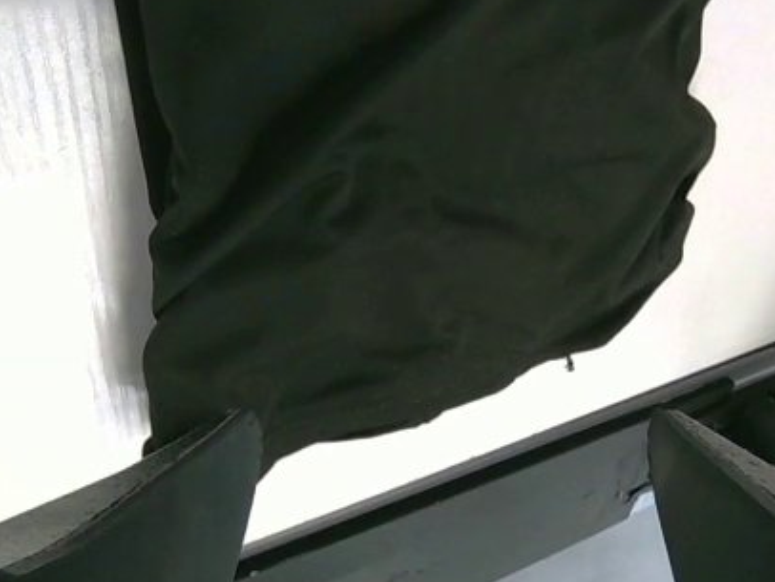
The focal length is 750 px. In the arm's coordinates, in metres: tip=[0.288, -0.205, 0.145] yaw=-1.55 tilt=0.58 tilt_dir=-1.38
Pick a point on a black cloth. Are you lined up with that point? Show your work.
Black cloth: pixel (426, 140)
Going straight down, the gripper lands at: (277, 207)
Offset right in the image ≈ 0.049 m
Offset up in the image ≈ 0.002 m
Image right, in the arm's axes = (cos(yaw), sin(yaw)) = (cos(-1.55), sin(-1.55)) = (0.021, -1.000)
Image up, in the arm's axes = (-sin(yaw), cos(yaw)) = (1.000, 0.021)
Move = offset right * image right + offset up * image up = 0.049 * (0.021, -1.000) + 0.002 * (1.000, 0.021) = (0.003, -0.049) m
Target = tip + move = (0.288, -0.205) + (0.003, -0.049) = (0.291, -0.254) m
Length of the move = sqrt(0.003^2 + (-0.049)^2) = 0.049 m
Lined up (within 0.02 m)? 0.049 >= 0.02, so no
